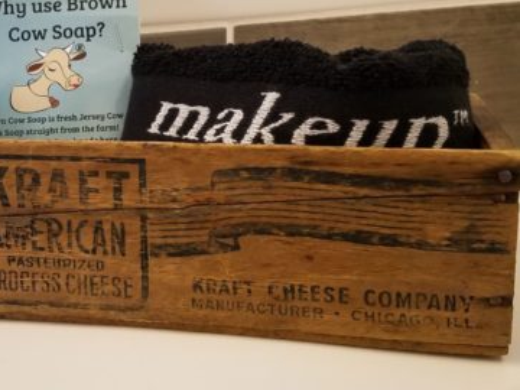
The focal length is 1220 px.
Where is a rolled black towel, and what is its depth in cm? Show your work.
Location: (302, 94)
Edge pixels: (132, 91), (467, 97)
Size in pixels = √((467 − 132)² + (97 − 91)²) = 335 px
True size ≈ 14.2 cm
Depth = focal length × true size ÷ size in pixels = 1220 × 14.2 ÷ 335 = 51.7 cm
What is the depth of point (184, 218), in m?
0.518
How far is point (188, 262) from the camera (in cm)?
52.0
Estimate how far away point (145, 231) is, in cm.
52.1
